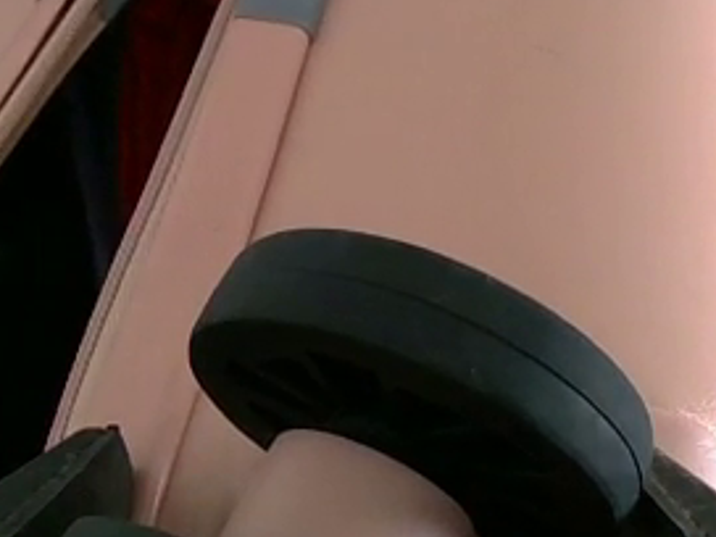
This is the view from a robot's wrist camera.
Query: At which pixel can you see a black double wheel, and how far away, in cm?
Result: (430, 367), 9.6 centimetres
